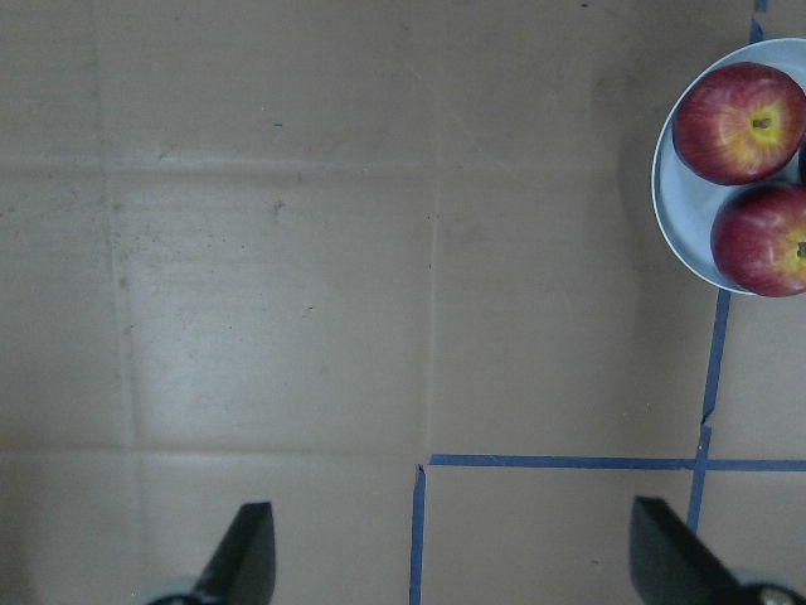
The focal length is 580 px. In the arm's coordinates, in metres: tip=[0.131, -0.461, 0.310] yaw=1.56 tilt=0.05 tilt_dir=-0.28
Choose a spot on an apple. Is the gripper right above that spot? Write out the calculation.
Apple: at (739, 120)
Spot straight below the gripper: (427, 319)
Gap right in the image ≈ 0.199 m
Gap up in the image ≈ 0.139 m
Image right, in the arm's axes = (cos(yaw), sin(yaw)) = (cos(1.56), sin(1.56)) = (0.011, 1.000)
Image up, in the arm's axes = (-sin(yaw), cos(yaw)) = (-1.000, 0.011)
Move = gap right * image right + gap up * image up = 0.199 * (0.011, 1.000) + 0.139 * (-1.000, 0.011) = (-0.137, 0.201) m
Goal = tip + move = (0.131, -0.461) + (-0.137, 0.201) = (-0.006, -0.260) m
Distance to move = sqrt((-0.137)^2 + 0.201^2) = 0.243 m
Lined up (within 0.02 m)? 0.243 >= 0.02, so no
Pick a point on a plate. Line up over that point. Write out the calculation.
Plate: at (686, 201)
Spot straight below the gripper: (427, 319)
Gap right in the image ≈ 0.197 m
Gap up in the image ≈ 0.090 m
Image right, in the arm's axes = (cos(yaw), sin(yaw)) = (cos(1.56), sin(1.56)) = (0.011, 1.000)
Image up, in the arm's axes = (-sin(yaw), cos(yaw)) = (-1.000, 0.011)
Move = gap right * image right + gap up * image up = 0.197 * (0.011, 1.000) + 0.090 * (-1.000, 0.011) = (-0.088, 0.198) m
Goal = tip + move = (0.131, -0.461) + (-0.088, 0.198) = (0.043, -0.263) m
Distance to move = sqrt((-0.088)^2 + 0.198^2) = 0.217 m
Lined up to begin with (within 0.02 m)? 0.217 >= 0.02, so no
